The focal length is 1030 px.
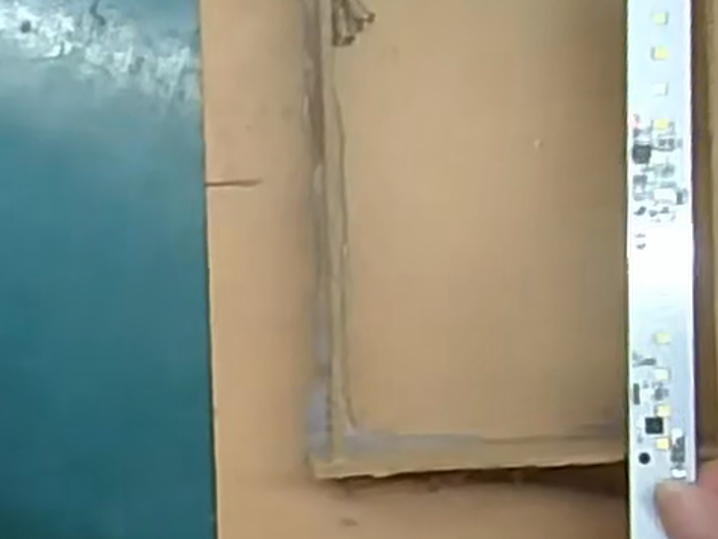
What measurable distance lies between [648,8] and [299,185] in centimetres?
11.3

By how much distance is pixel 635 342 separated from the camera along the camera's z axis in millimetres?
286

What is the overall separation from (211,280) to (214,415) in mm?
41

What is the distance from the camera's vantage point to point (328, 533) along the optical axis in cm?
31.3

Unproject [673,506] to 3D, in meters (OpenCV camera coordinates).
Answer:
(0.082, 0.062, 0.267)

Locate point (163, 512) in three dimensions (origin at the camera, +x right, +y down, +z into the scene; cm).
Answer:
(-6.0, 7.5, 31.1)

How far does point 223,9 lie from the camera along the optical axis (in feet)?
1.056

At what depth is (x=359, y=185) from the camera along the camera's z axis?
324 mm

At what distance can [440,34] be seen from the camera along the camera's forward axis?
0.332m

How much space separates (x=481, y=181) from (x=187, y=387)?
112mm

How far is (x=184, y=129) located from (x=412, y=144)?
0.071m

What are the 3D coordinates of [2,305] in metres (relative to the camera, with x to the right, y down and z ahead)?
(-0.108, 0.011, 0.309)

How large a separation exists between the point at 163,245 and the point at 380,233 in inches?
2.65

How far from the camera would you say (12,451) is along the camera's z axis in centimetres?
30.8

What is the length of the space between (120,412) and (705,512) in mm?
170

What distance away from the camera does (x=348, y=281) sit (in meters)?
0.322

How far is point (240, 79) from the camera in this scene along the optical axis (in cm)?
32.1

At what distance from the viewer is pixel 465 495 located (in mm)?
319
